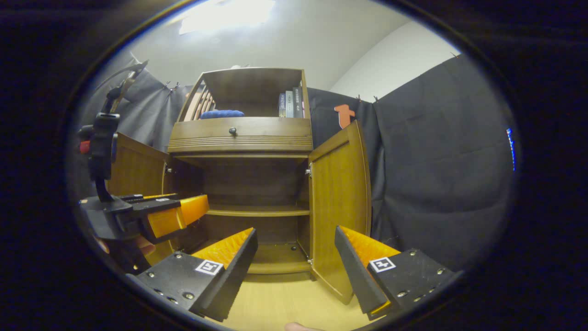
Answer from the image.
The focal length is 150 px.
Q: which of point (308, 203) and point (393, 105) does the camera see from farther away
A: point (393, 105)
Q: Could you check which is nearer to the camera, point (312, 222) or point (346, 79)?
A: point (312, 222)
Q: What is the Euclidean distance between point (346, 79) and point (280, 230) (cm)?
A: 245.1
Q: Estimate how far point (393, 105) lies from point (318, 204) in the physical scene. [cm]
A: 123.6
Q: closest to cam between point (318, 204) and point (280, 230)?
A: point (318, 204)
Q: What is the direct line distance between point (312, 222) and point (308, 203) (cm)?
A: 9.0
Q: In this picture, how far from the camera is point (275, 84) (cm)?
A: 73.9
